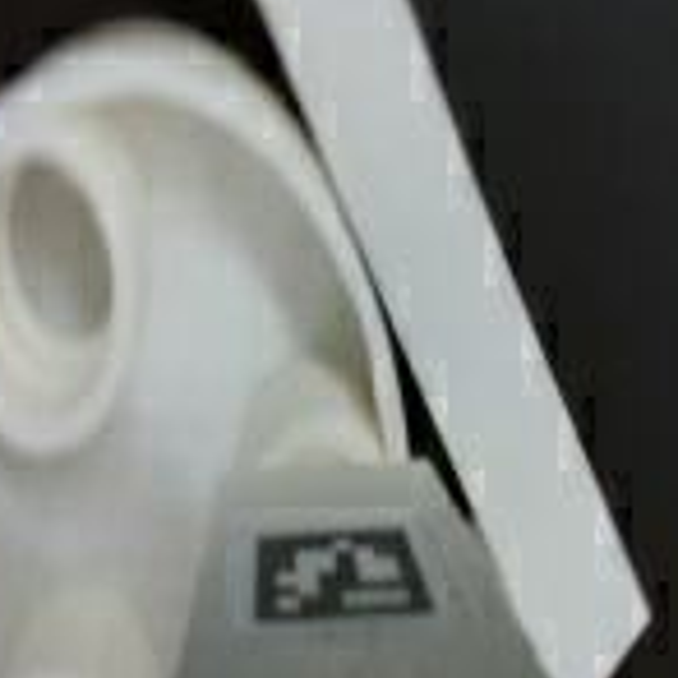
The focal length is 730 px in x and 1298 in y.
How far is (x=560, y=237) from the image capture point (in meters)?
0.165

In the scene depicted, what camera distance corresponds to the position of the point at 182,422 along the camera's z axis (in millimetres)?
156

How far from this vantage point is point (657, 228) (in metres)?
0.167

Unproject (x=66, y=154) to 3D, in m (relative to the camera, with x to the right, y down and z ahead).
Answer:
(-0.049, -0.019, 0.130)

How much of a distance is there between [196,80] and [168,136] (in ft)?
0.060

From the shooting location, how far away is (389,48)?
12.9 cm

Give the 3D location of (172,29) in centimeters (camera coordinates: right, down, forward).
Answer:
(-3.4, -3.6, 15.1)

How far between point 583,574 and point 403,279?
49 mm

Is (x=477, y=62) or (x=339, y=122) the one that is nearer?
(x=339, y=122)

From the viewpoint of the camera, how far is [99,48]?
0.137 metres

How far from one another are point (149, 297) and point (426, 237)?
0.059 metres

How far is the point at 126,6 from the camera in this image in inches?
5.95

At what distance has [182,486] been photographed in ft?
0.516

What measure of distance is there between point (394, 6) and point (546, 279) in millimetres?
58

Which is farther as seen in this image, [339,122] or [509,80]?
[509,80]

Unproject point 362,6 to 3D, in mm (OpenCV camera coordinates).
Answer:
(4, -32, 127)

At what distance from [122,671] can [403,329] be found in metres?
0.070

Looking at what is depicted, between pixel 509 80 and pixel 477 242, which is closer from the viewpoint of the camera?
pixel 477 242

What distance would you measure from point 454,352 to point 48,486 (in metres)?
0.088

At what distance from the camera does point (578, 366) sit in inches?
6.65

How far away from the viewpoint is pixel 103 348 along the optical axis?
0.142 m
